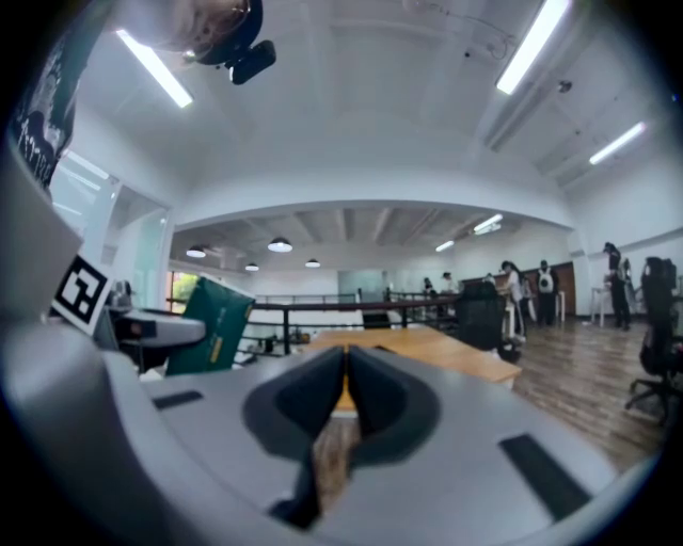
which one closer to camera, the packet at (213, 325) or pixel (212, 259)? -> packet at (213, 325)
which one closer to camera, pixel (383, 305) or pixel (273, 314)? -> pixel (383, 305)
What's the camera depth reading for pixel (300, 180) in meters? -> 1.81
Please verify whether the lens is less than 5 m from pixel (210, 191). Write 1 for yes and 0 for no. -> 1
